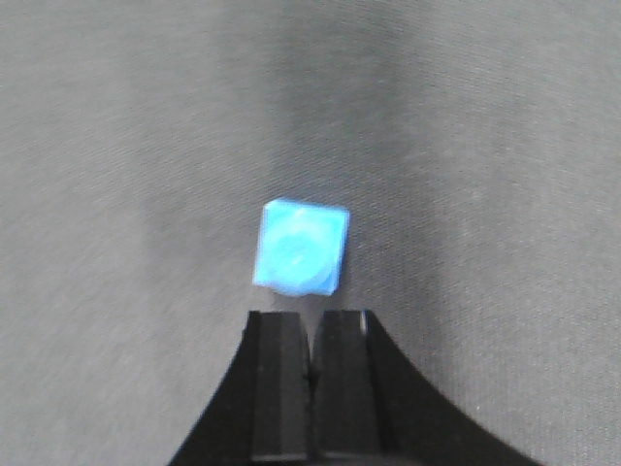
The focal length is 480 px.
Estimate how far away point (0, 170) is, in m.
0.218
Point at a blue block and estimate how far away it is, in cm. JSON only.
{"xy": [302, 248], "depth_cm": 17.6}
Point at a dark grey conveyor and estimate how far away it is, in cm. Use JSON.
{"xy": [117, 146], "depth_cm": 21.5}
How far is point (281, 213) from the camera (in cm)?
17.8
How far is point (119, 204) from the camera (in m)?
0.217
